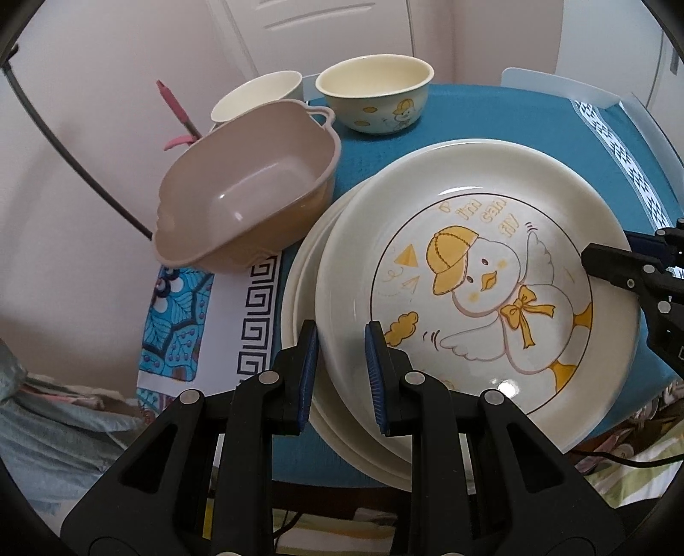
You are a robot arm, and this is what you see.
[request] How far into the scene is point x=451, y=229, counting from the camera (inches)? Number only.
[reply] 6.1
[request] does point x=417, y=356 sit closer to the lens than point x=388, y=81 does
[reply] Yes
[request] State how much farther from the camera point x=433, y=54 is than point x=414, y=347. Report lengths in inches. Number only.
[reply] 27.5
[request] What distance is point x=268, y=280 from the camera at (inches)? Number only.
[reply] 7.2
[request] What distance is there between point x=487, y=149 and point x=451, y=229 (inches)? Number only.
[reply] 2.3
